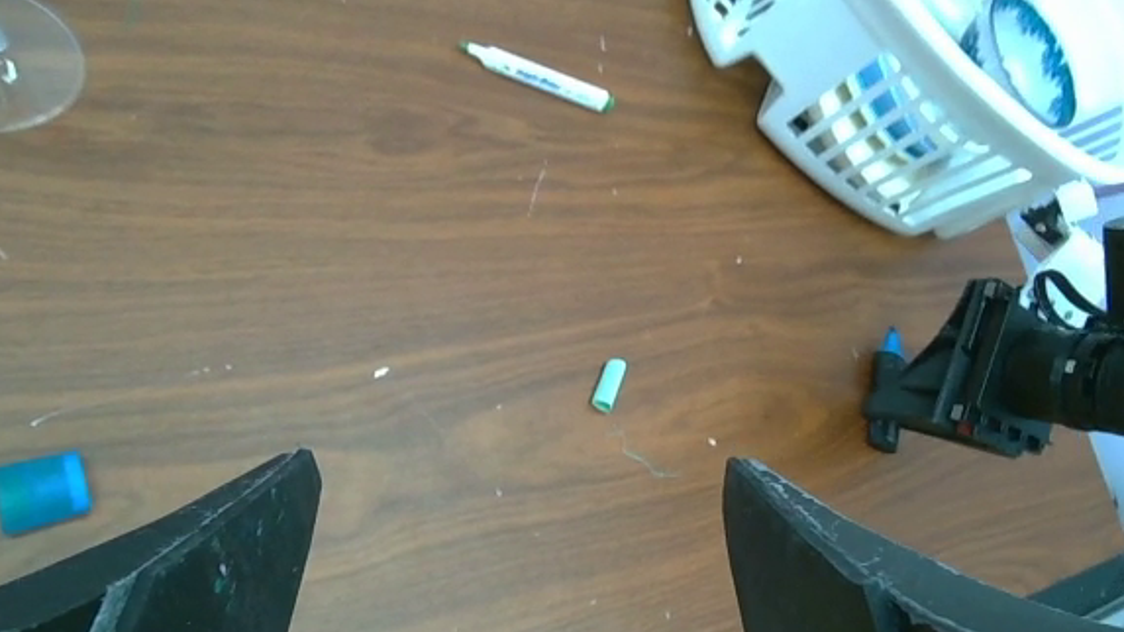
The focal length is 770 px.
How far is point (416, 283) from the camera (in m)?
0.420
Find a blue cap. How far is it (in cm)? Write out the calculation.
Position in the image: (40, 489)
Edge pixels: (34, 457), (48, 527)
Size in pixels = √((48 - 34)² + (527 - 457)²) = 71 px
Physical size ≈ 2.8 cm
Distance from the camera = focal length × physical size / size in pixels = 770 × 2.8 / 71 = 30.4 cm
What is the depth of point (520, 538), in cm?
40.4
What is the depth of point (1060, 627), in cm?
7.1
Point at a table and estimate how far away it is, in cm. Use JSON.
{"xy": [520, 472], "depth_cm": 41.6}
